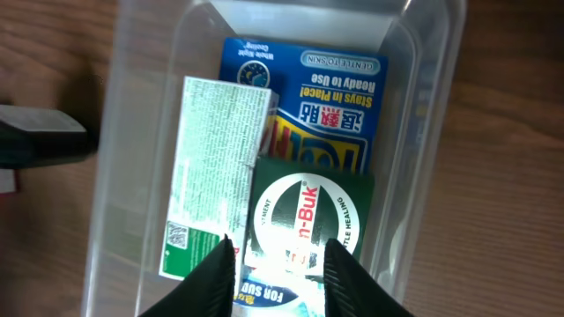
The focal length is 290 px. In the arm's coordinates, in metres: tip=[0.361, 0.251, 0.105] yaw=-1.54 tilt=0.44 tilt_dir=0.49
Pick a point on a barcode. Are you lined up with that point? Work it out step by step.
Barcode: pixel (177, 232)
Going straight down, the gripper lands at: (300, 221)
Offset right in the picture ≈ -0.068 m
Offset up in the picture ≈ -0.010 m
Picture right, in the arm's axes = (cos(yaw), sin(yaw)) = (cos(-1.54), sin(-1.54)) = (0.031, -1.000)
Picture up, in the arm's axes = (-sin(yaw), cos(yaw)) = (1.000, 0.031)
Move = offset right · picture right + offset up · picture up = -0.068 · (0.031, -1.000) + (-0.010) · (1.000, 0.031) = (-0.012, 0.068) m
Target = tip + move = (0.361, 0.251) + (-0.012, 0.068) = (0.349, 0.319) m
Distance to move = √((-0.012)² + 0.068²) = 0.069 m
Lined up (within 0.02 m)? 0.069 ≥ 0.02, so no
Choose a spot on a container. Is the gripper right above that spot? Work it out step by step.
Container: pixel (173, 32)
Going straight down, the gripper lands at: (300, 221)
Offset right in the picture ≈ -0.107 m
Offset up in the picture ≈ 0.127 m
Picture right, in the arm's axes = (cos(yaw), sin(yaw)) = (cos(-1.54), sin(-1.54)) = (0.031, -1.000)
Picture up, in the arm's axes = (-sin(yaw), cos(yaw)) = (1.000, 0.031)
Move = offset right · picture right + offset up · picture up = -0.107 · (0.031, -1.000) + 0.127 · (1.000, 0.031) = (0.124, 0.111) m
Target = tip + move = (0.361, 0.251) + (0.124, 0.111) = (0.485, 0.362) m
Distance to move = √(0.124² + 0.111²) = 0.166 m
Lined up (within 0.02 m)? 0.166 ≥ 0.02, so no
